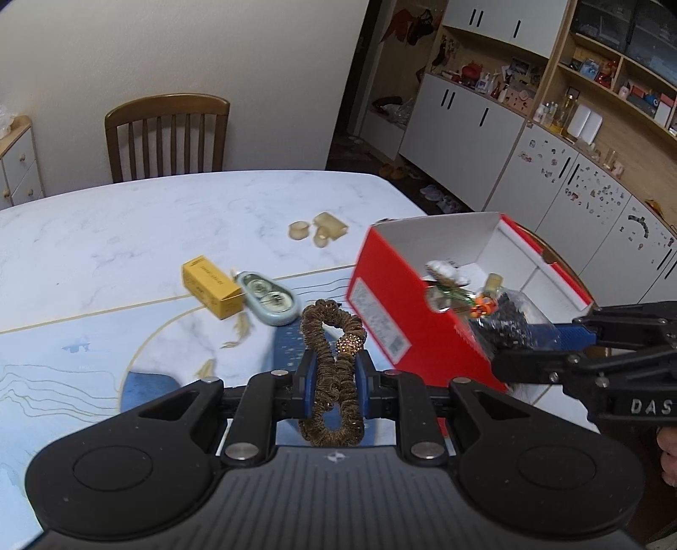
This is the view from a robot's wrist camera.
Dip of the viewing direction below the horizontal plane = 41°
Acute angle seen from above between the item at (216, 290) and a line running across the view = 34°
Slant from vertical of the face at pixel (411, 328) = 0°
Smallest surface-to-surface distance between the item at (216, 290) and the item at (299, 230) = 14.6 cm
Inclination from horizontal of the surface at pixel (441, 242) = 87°
